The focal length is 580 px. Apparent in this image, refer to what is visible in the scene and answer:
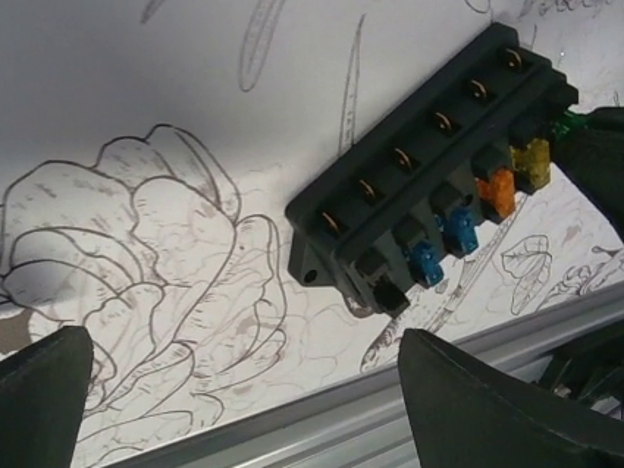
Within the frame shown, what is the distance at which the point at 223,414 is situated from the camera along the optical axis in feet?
0.738

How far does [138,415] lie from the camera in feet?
0.647

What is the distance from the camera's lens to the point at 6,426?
0.307 ft

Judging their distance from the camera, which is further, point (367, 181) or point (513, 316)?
point (513, 316)

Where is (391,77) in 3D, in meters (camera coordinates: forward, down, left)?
(0.184, -0.048, -0.024)

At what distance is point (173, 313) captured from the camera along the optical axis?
7.14 inches

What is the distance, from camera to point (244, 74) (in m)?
0.152

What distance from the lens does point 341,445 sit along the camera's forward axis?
11.78 inches

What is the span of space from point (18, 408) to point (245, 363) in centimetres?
12.3

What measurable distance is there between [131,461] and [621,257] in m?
0.321

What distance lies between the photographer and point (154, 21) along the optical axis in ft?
0.430

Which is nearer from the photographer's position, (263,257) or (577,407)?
(577,407)

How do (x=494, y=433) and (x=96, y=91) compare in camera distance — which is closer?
(x=494, y=433)

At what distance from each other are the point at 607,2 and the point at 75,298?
21.5 centimetres

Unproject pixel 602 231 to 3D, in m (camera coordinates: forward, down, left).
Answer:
(0.341, -0.001, -0.162)

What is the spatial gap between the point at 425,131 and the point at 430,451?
0.327ft

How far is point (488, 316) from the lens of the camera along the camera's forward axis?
0.316m

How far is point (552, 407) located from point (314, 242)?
9.8 centimetres

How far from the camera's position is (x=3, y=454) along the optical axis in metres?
0.092

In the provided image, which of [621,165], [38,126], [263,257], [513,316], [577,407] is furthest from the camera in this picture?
[513,316]

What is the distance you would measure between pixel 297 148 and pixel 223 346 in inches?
3.03

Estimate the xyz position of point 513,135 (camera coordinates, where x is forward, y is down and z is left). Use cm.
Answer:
(18.7, -3.0, -6.2)

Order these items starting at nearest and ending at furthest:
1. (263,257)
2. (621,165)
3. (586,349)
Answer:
(621,165), (263,257), (586,349)
